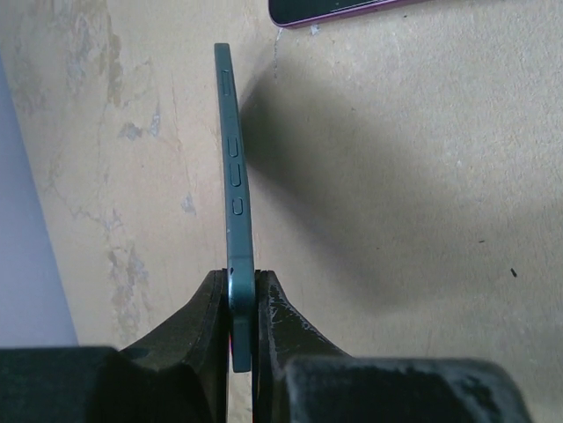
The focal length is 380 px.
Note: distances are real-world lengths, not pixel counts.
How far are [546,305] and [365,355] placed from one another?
8.4 centimetres

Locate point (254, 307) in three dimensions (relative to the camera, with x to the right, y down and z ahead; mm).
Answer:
(-8, 29, 114)

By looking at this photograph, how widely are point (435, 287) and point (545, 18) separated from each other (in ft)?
0.353

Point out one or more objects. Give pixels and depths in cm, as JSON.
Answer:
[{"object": "thin teal phone", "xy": [233, 167], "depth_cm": 13.4}]

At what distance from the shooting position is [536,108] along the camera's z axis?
0.441 feet

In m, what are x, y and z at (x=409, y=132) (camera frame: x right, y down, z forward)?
(0.055, -0.034, 0.164)

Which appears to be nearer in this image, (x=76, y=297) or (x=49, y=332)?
(x=76, y=297)

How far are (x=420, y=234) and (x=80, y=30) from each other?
0.353 metres

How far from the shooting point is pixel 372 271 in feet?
0.615

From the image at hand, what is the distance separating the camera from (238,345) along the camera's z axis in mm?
112

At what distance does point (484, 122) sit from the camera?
0.477 feet

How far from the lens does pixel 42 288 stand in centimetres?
51.2

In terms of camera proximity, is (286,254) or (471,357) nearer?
(471,357)

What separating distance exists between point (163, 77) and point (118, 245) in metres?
0.179

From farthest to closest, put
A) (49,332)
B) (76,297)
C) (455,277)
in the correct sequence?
1. (49,332)
2. (76,297)
3. (455,277)

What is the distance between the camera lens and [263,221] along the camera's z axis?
23.1 centimetres

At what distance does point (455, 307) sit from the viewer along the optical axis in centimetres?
16.4

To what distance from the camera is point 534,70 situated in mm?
133
